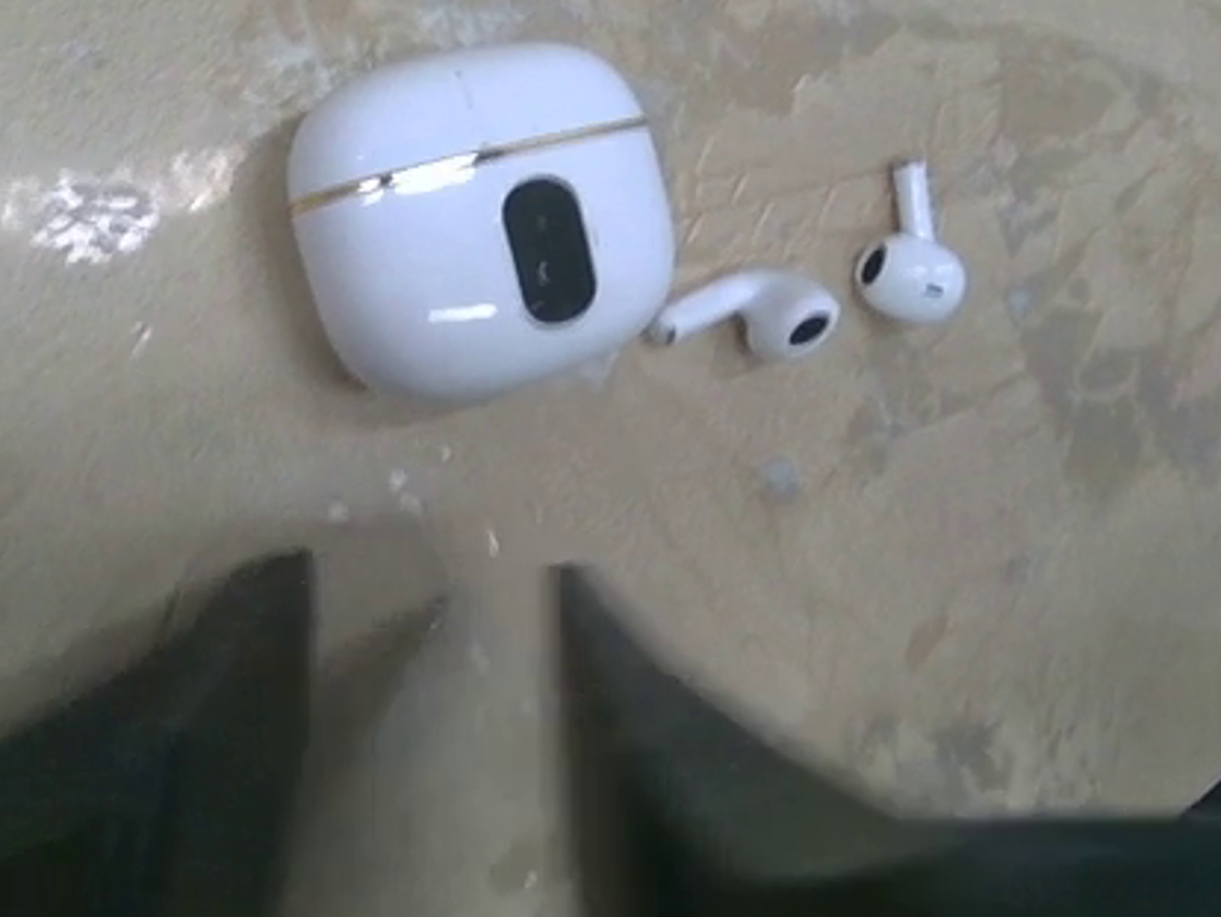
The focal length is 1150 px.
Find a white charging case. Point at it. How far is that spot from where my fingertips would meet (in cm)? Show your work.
Where the fingertips would meet: pixel (421, 592), depth ≈ 14.8 cm
White charging case: pixel (476, 193), depth ≈ 14.1 cm
Ahead = object depth − fingertip depth = 14.1 − 14.8 = -0.7 cm
Right of the fingertips ≈ 0.7 cm
Down from the fingertips ≈ -5.0 cm
Total distance = √(ahead² + right² + down²) = √((-0.7)² + 0.7² + (-5.0)²) = 5.1 cm
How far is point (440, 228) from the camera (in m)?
0.139
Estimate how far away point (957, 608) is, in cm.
22.0
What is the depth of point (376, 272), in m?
0.136
